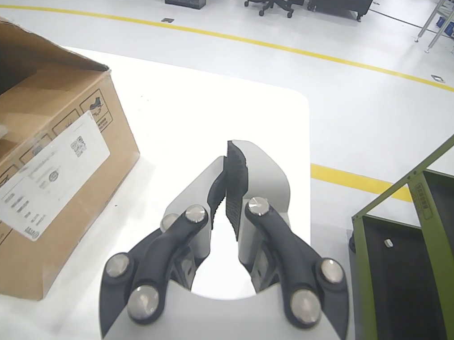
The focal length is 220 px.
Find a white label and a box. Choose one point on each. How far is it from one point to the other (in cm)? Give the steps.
White label: pixel (33, 197), depth ≈ 20.6 cm
Box: pixel (39, 176), depth ≈ 20.7 cm
Offset in the image plane ≈ 2.2 cm
Depth offset = 20.7 - 20.6 = 0.1 cm
Distance = sqrt(offset in the image plane^2 + depth offset^2) = sqrt(2.2^2 + 0.1^2) = 2.2 cm
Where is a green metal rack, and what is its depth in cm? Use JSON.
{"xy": [439, 291], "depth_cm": 46.5}
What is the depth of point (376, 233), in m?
0.857
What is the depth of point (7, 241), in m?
0.189
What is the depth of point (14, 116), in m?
0.203
